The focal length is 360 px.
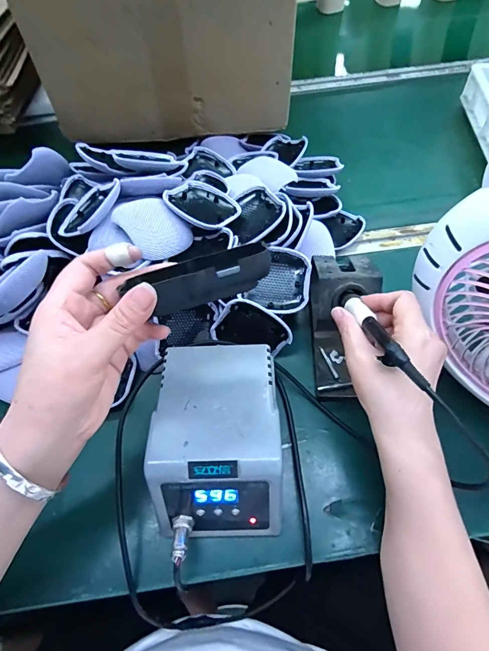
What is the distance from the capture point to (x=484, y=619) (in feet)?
0.92

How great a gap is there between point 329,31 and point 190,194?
887 mm

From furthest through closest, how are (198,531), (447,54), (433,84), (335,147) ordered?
(447,54) → (433,84) → (335,147) → (198,531)

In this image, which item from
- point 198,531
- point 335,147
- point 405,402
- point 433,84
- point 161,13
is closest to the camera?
point 405,402

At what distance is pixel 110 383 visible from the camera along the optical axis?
0.27m

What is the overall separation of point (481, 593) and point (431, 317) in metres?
0.23

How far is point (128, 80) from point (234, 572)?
71.9 cm

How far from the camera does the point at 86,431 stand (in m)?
0.25

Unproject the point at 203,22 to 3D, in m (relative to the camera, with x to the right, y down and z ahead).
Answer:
(-0.060, -0.444, 0.528)

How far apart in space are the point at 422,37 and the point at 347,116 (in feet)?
1.93

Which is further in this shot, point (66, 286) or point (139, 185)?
point (139, 185)

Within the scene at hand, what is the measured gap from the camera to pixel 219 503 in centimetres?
31.2

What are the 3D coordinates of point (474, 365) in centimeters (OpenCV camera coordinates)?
(23.0, 4.0, 36.1)

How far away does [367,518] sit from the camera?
1.145ft

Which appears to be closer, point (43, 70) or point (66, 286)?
point (66, 286)

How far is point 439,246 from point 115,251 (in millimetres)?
282

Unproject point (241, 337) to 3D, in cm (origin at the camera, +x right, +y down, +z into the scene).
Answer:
(-0.3, 1.4, 42.1)

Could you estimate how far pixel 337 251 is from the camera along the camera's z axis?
0.50 m

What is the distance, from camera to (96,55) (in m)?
0.58

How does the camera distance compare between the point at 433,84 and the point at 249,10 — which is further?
the point at 433,84

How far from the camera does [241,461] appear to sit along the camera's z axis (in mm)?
292

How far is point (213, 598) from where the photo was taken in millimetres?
555

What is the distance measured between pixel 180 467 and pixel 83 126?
2.088 ft
